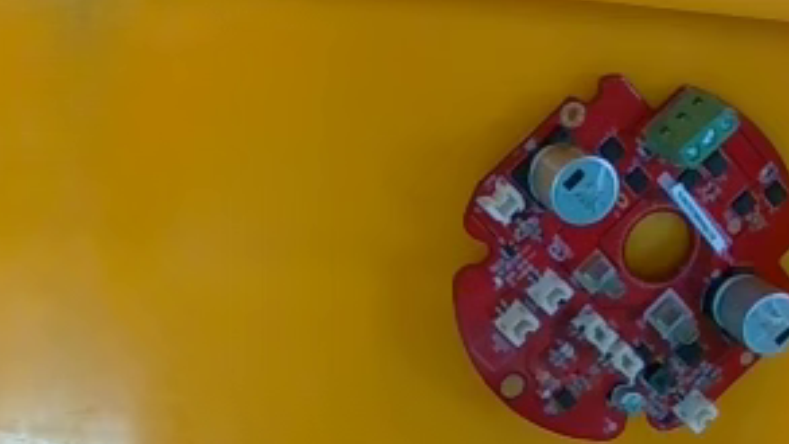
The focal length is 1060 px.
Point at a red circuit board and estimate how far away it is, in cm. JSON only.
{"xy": [752, 197], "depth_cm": 26.0}
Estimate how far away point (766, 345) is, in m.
0.25
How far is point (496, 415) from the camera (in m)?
0.28
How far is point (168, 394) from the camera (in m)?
0.28
